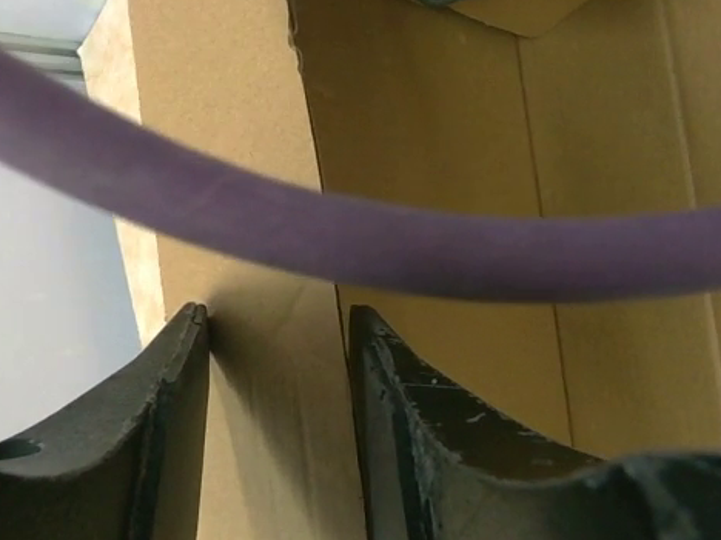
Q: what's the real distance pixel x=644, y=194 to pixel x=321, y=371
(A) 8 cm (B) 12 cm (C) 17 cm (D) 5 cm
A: C
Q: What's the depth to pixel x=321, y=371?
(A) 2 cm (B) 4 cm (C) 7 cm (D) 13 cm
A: D
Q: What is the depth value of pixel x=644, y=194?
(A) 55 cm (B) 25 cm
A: B
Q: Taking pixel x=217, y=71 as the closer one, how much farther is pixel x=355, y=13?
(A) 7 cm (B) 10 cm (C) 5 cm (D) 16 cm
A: A
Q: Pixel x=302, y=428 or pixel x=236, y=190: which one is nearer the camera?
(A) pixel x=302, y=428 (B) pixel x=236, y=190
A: B
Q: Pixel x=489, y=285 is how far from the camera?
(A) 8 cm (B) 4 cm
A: A
